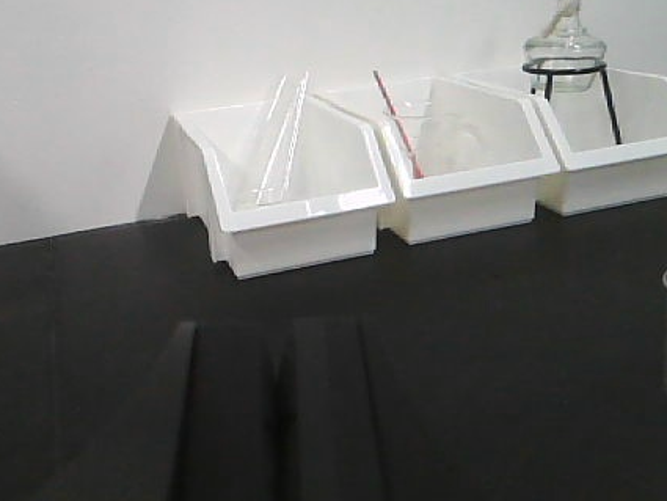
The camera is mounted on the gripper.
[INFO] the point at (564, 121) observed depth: 87.5 centimetres.
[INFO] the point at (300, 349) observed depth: 10.3 centimetres.
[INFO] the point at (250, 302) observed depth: 61.8 centimetres.
